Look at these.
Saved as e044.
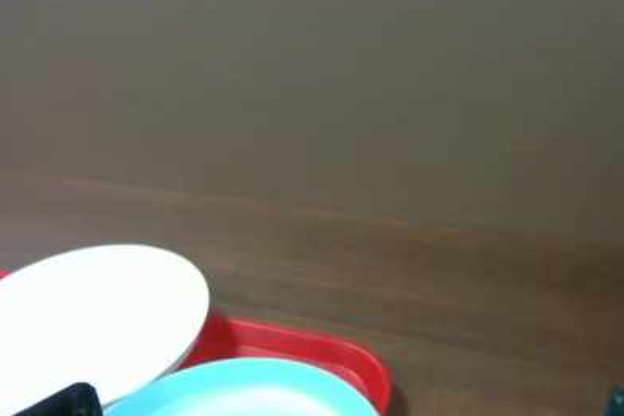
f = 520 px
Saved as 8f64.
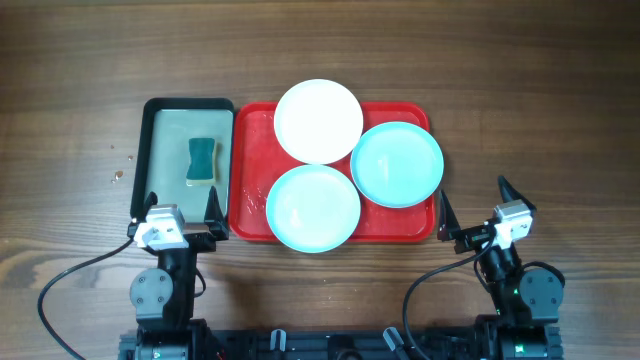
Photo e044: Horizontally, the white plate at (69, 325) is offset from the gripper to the left.
